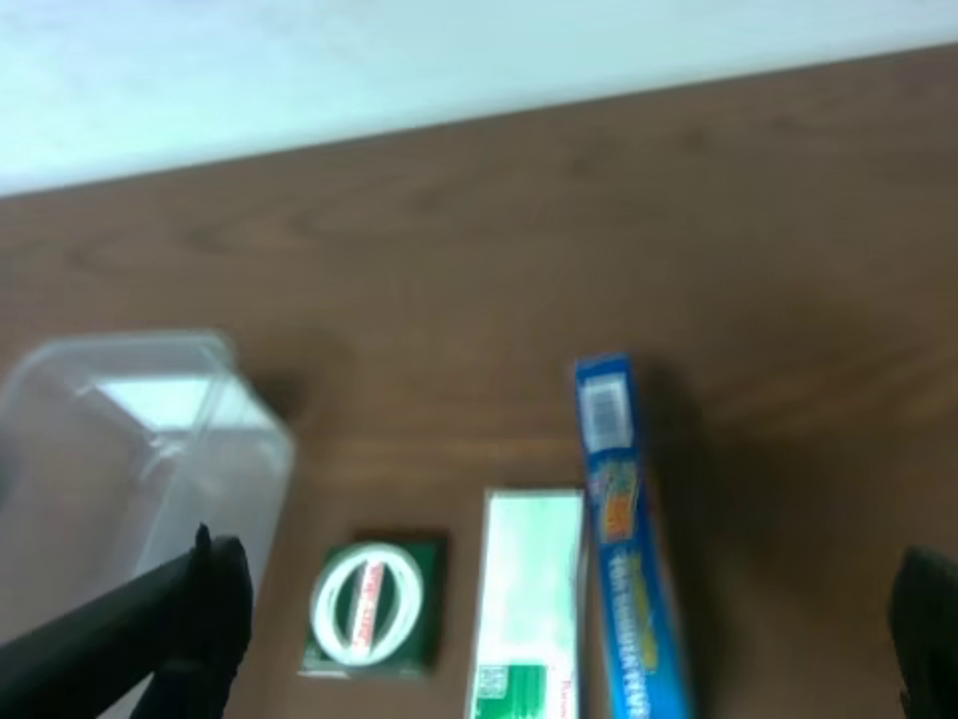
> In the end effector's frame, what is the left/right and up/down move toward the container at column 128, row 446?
Move 11.2 inches left and 6.0 inches down.
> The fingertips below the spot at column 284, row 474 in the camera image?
Yes.
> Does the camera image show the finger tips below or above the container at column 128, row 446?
The finger tips appear below the container at column 128, row 446 in the camera image.
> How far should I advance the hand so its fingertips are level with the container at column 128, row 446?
About 10.9 inches.
